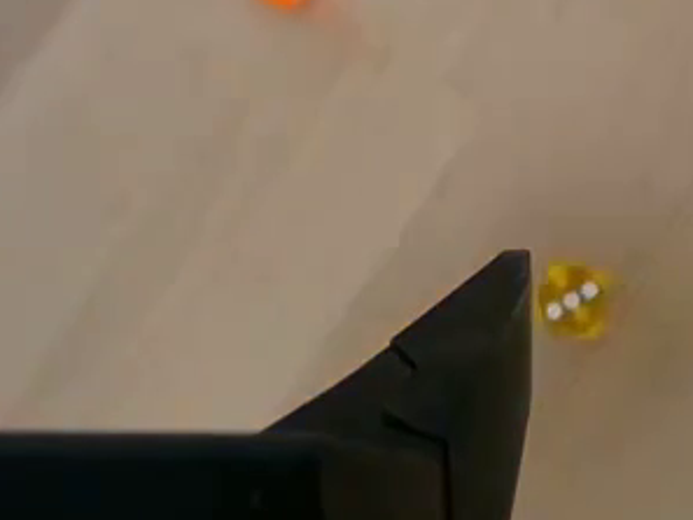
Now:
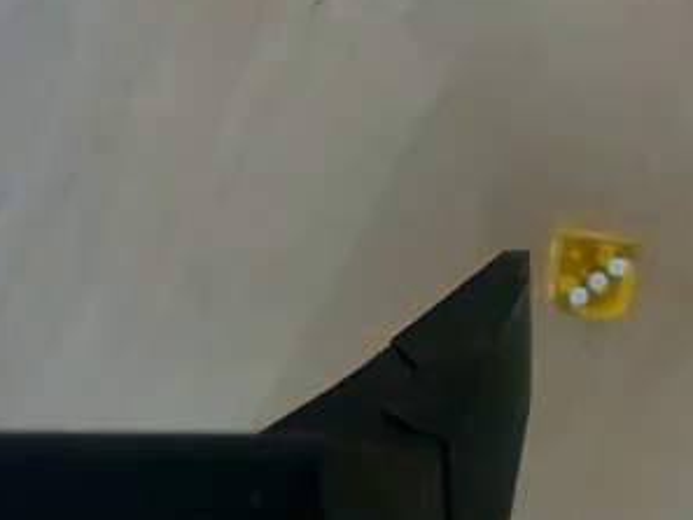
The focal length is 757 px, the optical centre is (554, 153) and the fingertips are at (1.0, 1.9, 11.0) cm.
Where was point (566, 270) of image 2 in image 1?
[546, 293]
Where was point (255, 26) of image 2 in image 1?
[327, 80]
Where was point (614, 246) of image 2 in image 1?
[598, 279]
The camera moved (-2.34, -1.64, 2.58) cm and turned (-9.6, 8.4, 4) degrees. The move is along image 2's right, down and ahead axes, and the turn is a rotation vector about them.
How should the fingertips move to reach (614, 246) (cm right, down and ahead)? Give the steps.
In image 1: (598, 279)
Lens distortion: small
Without the rotation = (598, 279) rotated by (9.6, -8.4, -4) degrees = (491, 152)
Parallax in x = 491 - 614 = -123 px
Pixels from centre = 491 - 554 = -63 px
Depth = (focal length · move right - pixels from centre · move ahead) / parallax = (757 · (-2.34) - (-63) · 2.58) / (-123) = (-1771.38 - (-162.54)) / (-123) = -1608.84 / (-123) = 13.1 cm
Right of the camera = (x - centre x) · depth / focal length = (614 - 554) · 13.1 / 757 = 1.0 cm
Down from the camera = (y - centre y) · depth / focal length = (246 - 153) · 13.1 / 757 = 1.6 cm
Offset = (right, down, depth) - fingertips = (1.0, 1.6, 13.1) - (1.0, 1.9, 11.0) = (0.0, -0.3, 2.1) cm
Between the fingers? no
